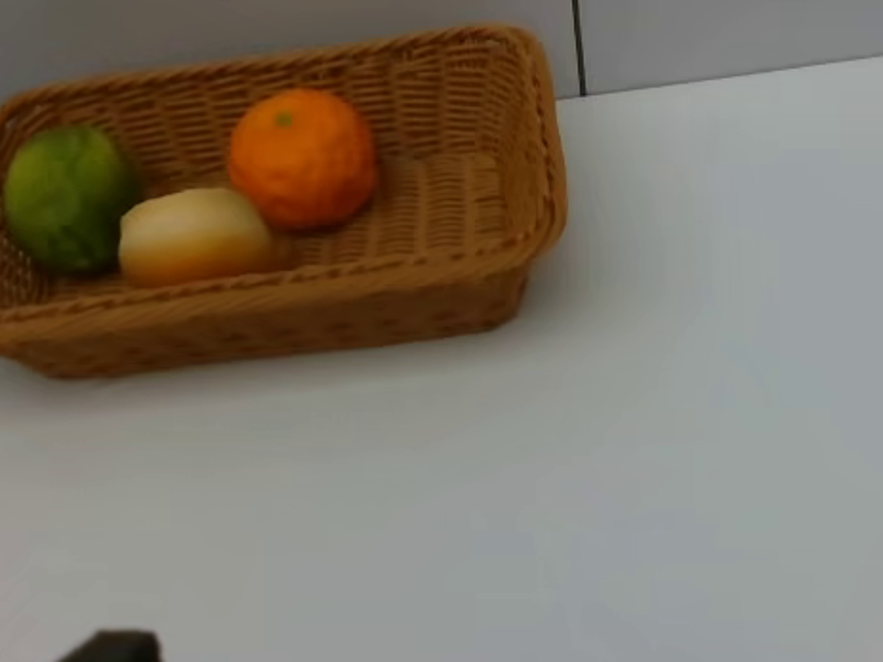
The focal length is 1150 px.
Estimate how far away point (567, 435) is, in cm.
49.9
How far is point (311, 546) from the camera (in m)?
0.473
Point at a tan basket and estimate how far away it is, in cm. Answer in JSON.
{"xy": [431, 264], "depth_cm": 48.5}
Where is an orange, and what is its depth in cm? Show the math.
Location: (300, 159)
Opposite edges: (227, 160), (374, 160)
Apparent span = 374 - 227 = 147 px
Actual span: about 7.2 cm
Distance = focal length * actual span / apparent span = 1150 * 7.2 / 147 = 56.3 cm
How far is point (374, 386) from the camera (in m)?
0.534
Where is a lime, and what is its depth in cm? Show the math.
Location: (71, 186)
Opposite edges: (42, 265), (96, 129)
Apparent span = sqrt((96 - 42)^2 + (265 - 129)^2) = 146 px
Actual span: about 7.3 cm
Distance = focal length * actual span / apparent span = 1150 * 7.3 / 146 = 57.5 cm
